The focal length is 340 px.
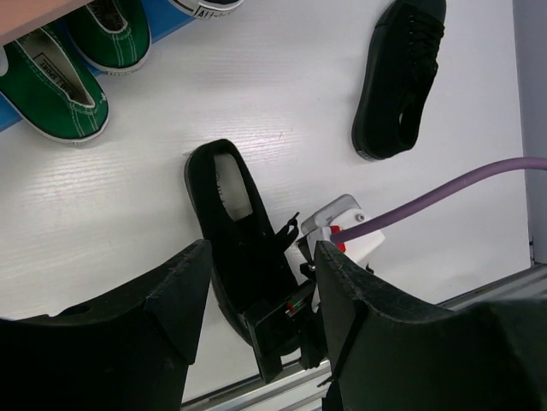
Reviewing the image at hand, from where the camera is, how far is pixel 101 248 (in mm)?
334

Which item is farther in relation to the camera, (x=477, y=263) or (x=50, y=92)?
(x=477, y=263)

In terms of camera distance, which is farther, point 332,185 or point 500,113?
point 500,113

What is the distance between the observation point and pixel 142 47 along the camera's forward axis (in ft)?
0.97

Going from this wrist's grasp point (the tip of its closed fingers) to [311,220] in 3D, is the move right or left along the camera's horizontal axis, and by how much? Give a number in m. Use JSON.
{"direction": "right", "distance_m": 0.029}

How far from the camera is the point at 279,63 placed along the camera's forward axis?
0.40 m

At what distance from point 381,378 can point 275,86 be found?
381mm

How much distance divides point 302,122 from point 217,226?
0.17 m

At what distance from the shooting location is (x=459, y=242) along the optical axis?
53.2 cm

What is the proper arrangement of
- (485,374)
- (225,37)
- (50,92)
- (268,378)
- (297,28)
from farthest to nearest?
(297,28) > (225,37) > (268,378) > (50,92) > (485,374)

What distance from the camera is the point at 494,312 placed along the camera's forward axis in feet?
0.12

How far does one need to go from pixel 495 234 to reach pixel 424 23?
1.191ft

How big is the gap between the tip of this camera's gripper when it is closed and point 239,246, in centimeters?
19.7

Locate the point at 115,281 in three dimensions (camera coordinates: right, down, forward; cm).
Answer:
(-16.4, 7.3, 34.1)

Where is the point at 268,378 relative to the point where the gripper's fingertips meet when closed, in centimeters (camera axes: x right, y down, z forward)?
(0.0, 13.2, 14.4)

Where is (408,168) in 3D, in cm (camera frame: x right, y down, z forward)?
(19.4, -6.1, 48.5)

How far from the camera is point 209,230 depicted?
13.69 inches

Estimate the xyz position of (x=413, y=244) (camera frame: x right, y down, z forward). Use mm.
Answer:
(203, 50, 494)

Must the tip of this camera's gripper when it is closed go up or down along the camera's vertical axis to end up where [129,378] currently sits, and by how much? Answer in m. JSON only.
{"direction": "down", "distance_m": 0.019}

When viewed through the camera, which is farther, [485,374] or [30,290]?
[30,290]

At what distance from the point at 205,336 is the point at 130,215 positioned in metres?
0.16

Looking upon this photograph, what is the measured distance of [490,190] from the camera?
556mm

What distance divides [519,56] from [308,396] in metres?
0.65

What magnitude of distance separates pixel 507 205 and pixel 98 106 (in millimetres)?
631

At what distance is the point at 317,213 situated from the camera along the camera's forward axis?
22.4 centimetres

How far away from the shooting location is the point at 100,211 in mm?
333

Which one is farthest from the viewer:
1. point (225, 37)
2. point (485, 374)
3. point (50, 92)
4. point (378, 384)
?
point (225, 37)
